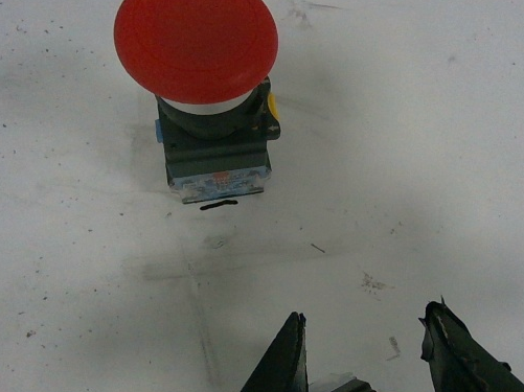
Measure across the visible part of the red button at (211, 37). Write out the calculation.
Real size ≈ 3.8 cm
Edges: (114, 37), (276, 37)
Apparent size = 276 − 114 = 162 px
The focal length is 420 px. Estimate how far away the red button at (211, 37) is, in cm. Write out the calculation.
Depth = focal length × real size / apparent size = 420 × 3.8 / 162 = 9.9 cm
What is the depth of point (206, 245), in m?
0.159
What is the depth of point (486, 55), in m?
0.210
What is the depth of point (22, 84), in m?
0.168
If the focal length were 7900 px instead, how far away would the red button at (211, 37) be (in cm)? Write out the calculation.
Depth = focal length × real size / apparent size = 7900 × 3.8 / 162 = 185.3 cm
